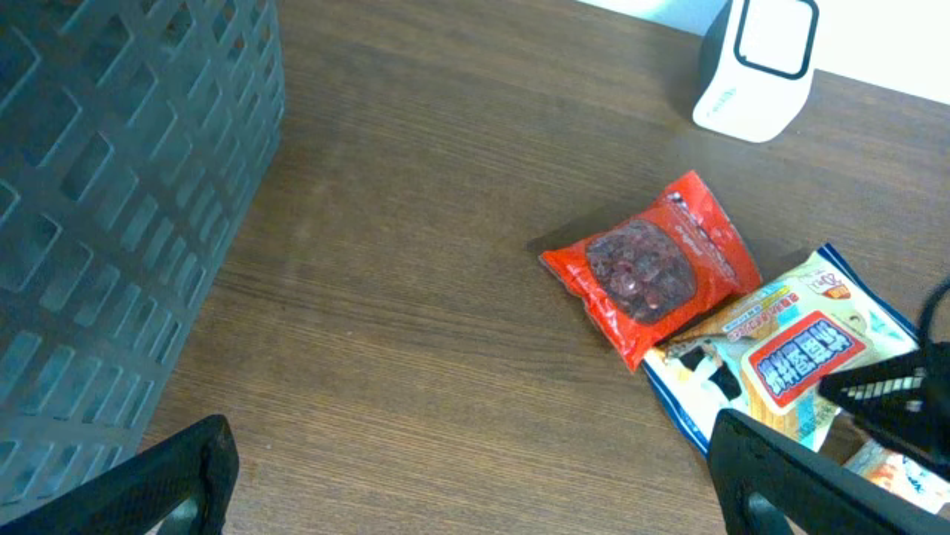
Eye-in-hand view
For the fingers to line up with the packet at (809,327), the hand should shift 26.7 centimeters right.
Right now, the red bag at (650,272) is 31.9 centimeters from the gripper tips.
The axial distance from the jaws to the packet at (809,327) is 25.3 centimeters.
